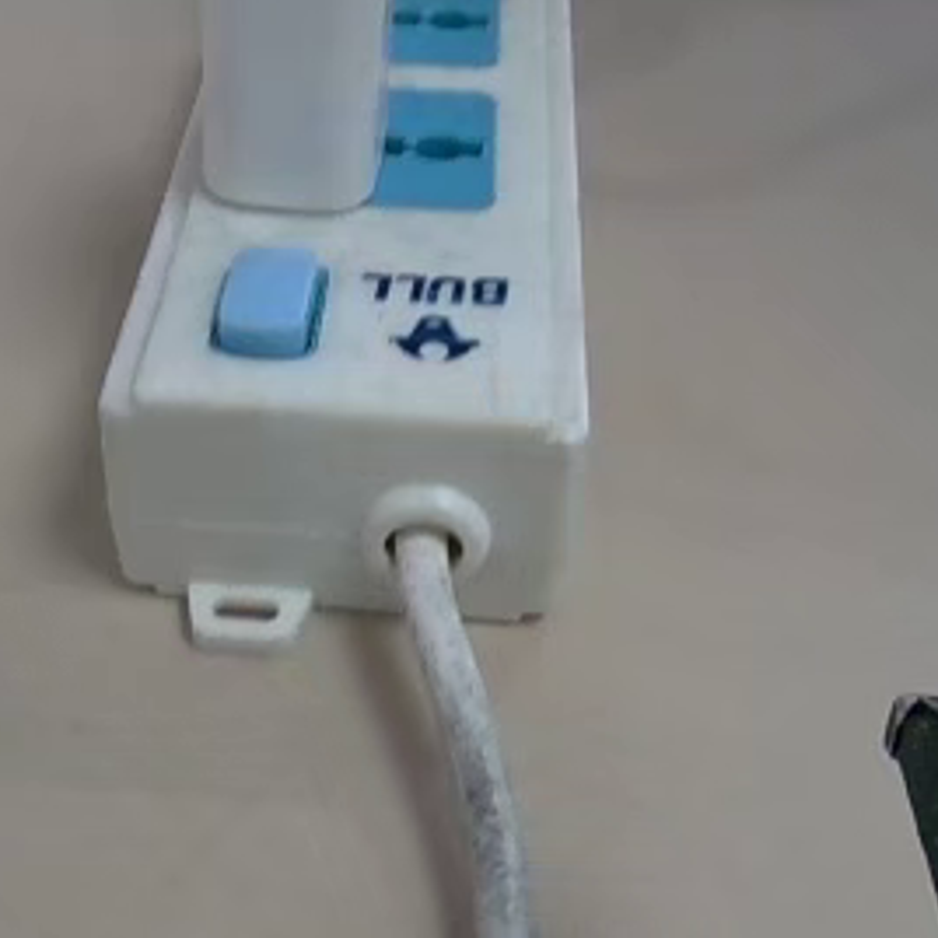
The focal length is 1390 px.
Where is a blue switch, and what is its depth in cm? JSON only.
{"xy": [278, 288], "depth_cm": 16.3}
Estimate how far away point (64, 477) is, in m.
0.19
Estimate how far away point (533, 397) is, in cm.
15.6
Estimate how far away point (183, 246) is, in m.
0.17
